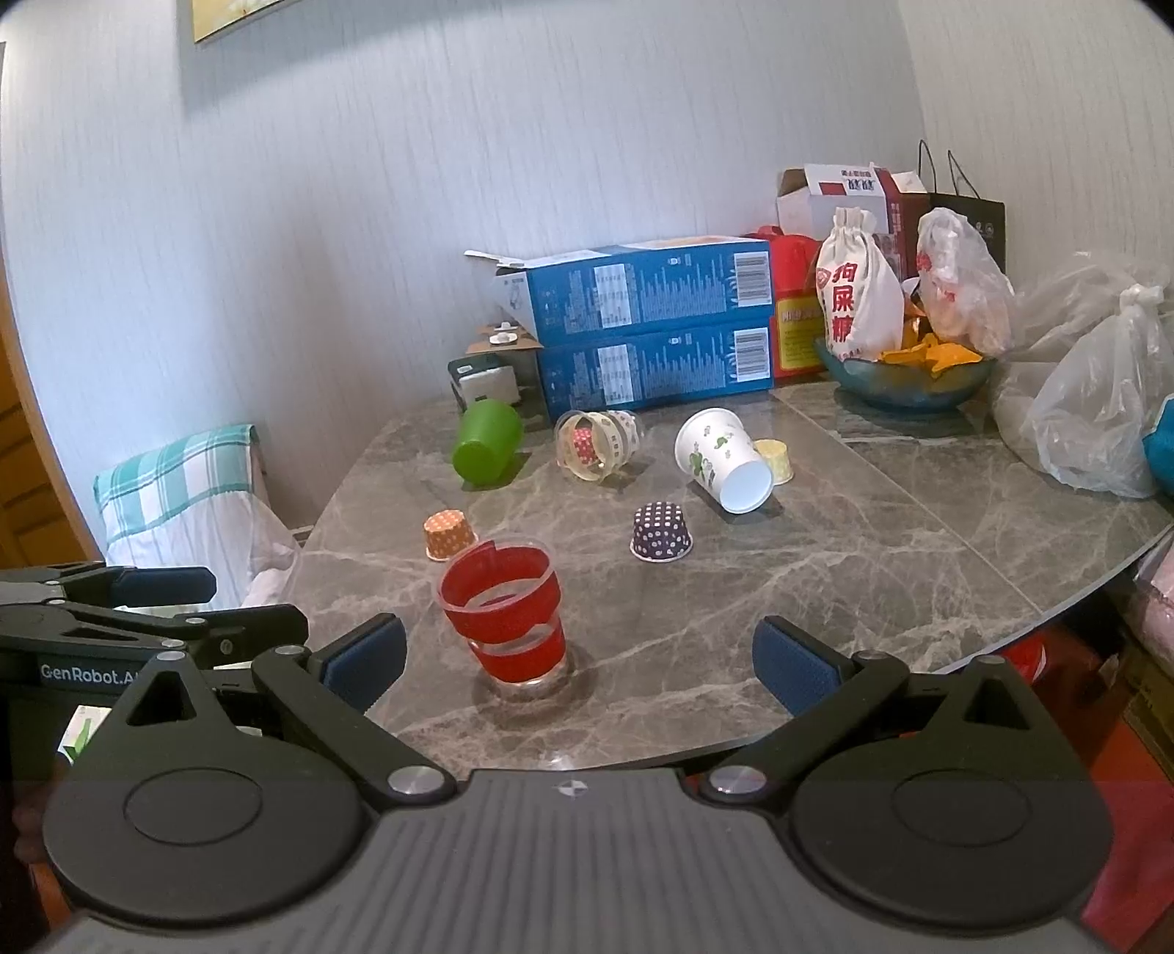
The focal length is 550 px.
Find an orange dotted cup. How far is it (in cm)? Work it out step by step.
Position in the image: (446, 531)
Edge pixels: (425, 545), (467, 521)
Span in pixels = √((467 − 425)² + (545 − 521)²) = 48 px
True span ≈ 4.2 cm
Depth = focal length × true span ÷ span in pixels = 550 × 4.2 ÷ 48 = 48.1 cm
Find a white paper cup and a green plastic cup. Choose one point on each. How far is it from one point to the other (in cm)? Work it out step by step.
White paper cup: pixel (715, 452), depth ≈ 43.7 cm
Green plastic cup: pixel (491, 425), depth ≈ 57.3 cm
Offset in the image plane ≈ 20.7 cm
Depth offset = 57.3 − 43.7 = 13.6 cm
Straight-line distance = √(offset in the image plane² + depth offset²) = √(20.7² + 13.6²) = 24.8 cm
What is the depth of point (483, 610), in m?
0.275
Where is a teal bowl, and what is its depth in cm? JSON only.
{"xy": [886, 385], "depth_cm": 52.0}
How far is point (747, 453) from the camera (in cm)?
42.4
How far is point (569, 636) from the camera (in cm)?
35.0
